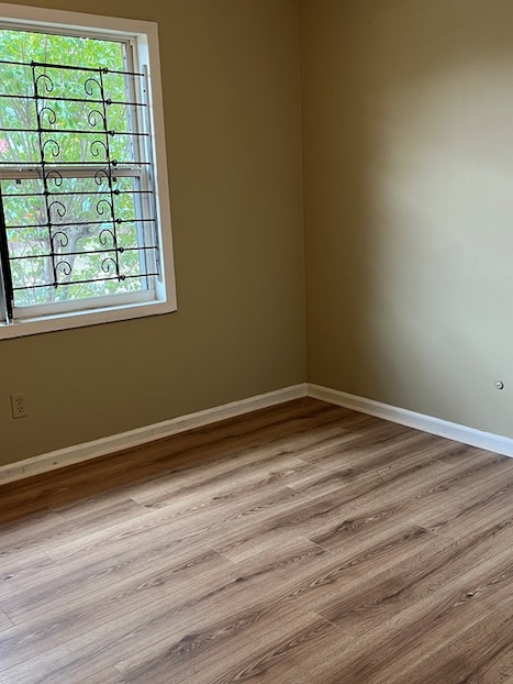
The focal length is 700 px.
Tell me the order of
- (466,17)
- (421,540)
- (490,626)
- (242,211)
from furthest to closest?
(242,211) → (466,17) → (421,540) → (490,626)

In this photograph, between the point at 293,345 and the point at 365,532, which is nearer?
the point at 365,532

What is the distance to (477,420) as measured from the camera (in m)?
3.50

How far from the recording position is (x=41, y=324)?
334 centimetres

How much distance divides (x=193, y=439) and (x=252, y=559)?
1.32 metres

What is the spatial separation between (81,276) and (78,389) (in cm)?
56

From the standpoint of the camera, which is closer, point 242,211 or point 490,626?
point 490,626

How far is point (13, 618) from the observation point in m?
2.28

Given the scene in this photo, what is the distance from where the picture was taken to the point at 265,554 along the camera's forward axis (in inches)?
101

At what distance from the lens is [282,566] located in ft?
8.14

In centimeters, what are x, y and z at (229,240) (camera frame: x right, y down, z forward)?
(-15, -57, 398)

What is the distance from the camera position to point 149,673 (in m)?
1.97

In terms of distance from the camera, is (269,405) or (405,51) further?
(269,405)

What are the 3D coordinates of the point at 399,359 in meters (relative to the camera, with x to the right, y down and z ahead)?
(0.79, 0.10, 3.87)

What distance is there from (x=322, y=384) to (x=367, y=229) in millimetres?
1042

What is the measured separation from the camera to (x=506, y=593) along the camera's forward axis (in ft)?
7.38

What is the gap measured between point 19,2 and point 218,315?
70.0 inches

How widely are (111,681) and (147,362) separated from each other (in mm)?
1995

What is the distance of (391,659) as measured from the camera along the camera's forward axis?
197 cm

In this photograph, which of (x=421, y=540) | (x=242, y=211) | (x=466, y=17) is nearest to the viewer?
(x=421, y=540)

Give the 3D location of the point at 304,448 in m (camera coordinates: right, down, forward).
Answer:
(0.25, 0.55, 3.60)

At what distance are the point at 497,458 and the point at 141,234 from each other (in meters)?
2.12

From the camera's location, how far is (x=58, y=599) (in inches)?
93.2
